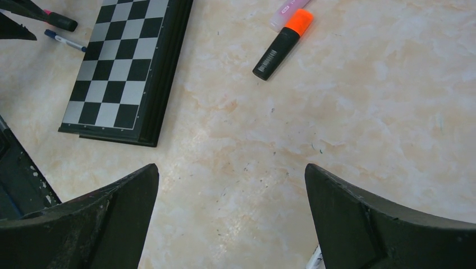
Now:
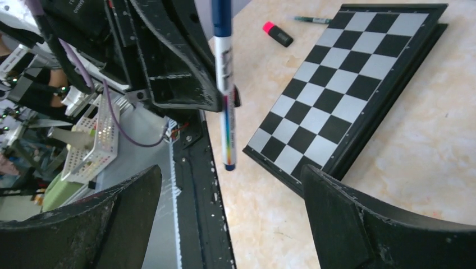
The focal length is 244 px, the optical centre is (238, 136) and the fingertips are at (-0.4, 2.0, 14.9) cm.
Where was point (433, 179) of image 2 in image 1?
[224, 81]
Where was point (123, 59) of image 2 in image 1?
out of view
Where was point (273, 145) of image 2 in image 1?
[89, 110]
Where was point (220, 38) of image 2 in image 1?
out of view
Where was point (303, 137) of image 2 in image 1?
[115, 89]
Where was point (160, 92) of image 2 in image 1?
out of view
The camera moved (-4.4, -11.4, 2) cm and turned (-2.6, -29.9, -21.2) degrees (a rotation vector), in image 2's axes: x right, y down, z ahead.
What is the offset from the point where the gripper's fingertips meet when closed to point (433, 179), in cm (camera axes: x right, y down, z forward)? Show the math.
Match in image 1: (224, 81)
Lens distortion: small
Corrected for the turn = (224, 81) rotated by (2.6, 29.9, 21.2) degrees = (386, 85)
Parallax in y = 85 - 179 = -94 px
Pixels from centre = 85 - 136 = -51 px
Depth = (focal length · move down - pixels from centre · move ahead) / parallax = (244 · (-11.4) - (-51) · 2) / (-94) = (-2781.6 - (-102)) / (-94) = -2679.6 / (-94) = 28.5 cm
Right of the camera ≈ 23.2 cm
Down from the camera ≈ 5.2 cm
From the fingertips = (right, down, depth) - fingertips = (23.2, 5.2, 28.5) - (-0.4, 2.0, 14.9) = (23.6, 3.2, 13.6) cm
Between the fingers? no
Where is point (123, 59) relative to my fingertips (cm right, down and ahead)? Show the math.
Match in image 1: out of view, so can't triangulate
Estimated depth ≈ 19.7 cm
Right of the camera = (x - centre x) · depth / focal length = (123 - 238) · 19.7 / 244 = -9.3 cm
Down from the camera = (y - centre y) · depth / focal length = (59 - 136) · 19.7 / 244 = -6.2 cm
From the fingertips = (right, down, depth) - fingertips = (-9.3, -6.2, 19.7) - (-0.4, 2.0, 14.9) = (-8.9, -8.2, 4.8) cm
Between the fingers? no
